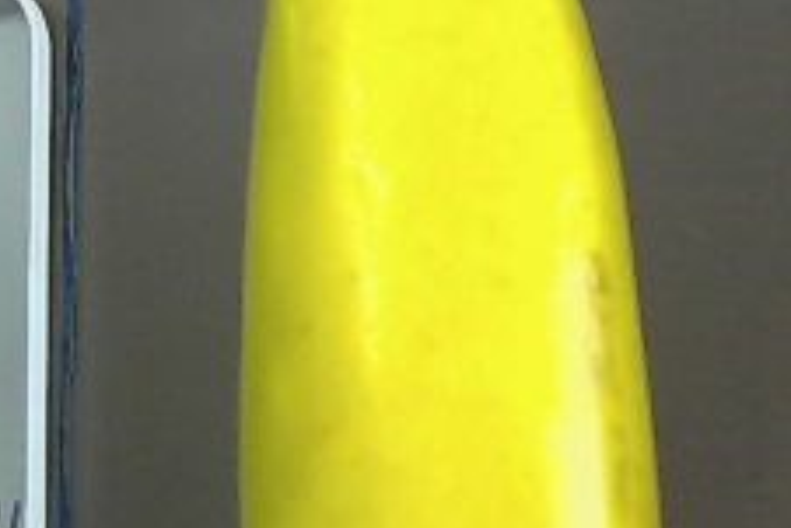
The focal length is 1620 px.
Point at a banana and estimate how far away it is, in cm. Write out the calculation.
Position in the image: (449, 449)
Edge pixels: (244, 388), (643, 363)
Apparent size = sqrt((643 - 244)^2 + (388 - 363)^2) = 400 px
True size ≈ 3.6 cm
Distance = focal length * true size / apparent size = 1620 * 3.6 / 400 = 14.6 cm
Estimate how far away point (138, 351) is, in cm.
62.7
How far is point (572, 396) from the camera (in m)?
0.14
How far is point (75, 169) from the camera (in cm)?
66.9
